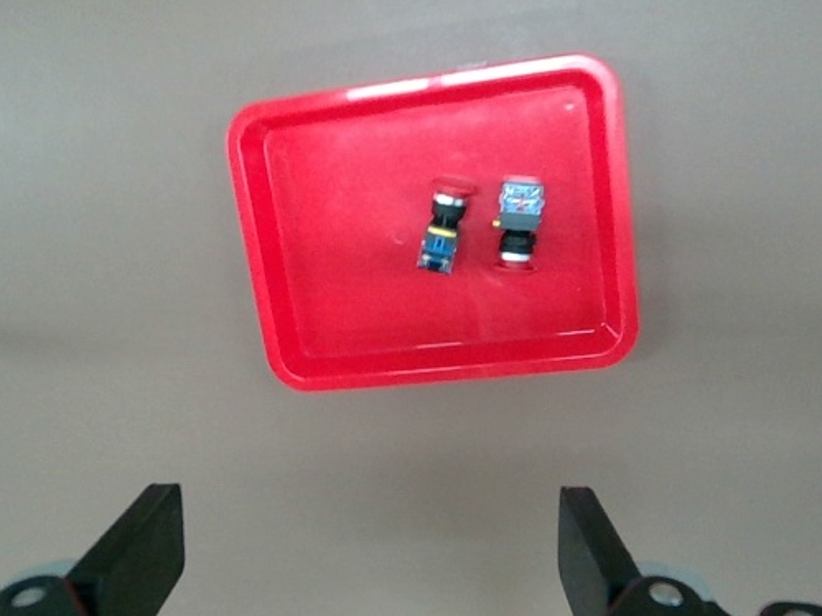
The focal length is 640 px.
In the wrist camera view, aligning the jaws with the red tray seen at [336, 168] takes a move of 59 millimeters left and 107 millimeters up.
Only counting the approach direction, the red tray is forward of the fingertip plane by 416 millimeters.
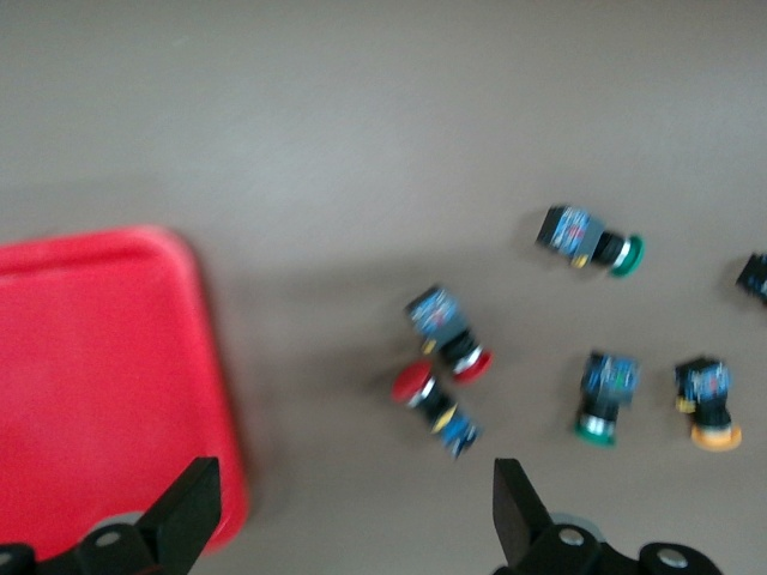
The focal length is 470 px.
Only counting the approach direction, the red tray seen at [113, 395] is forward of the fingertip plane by 206 millimeters.
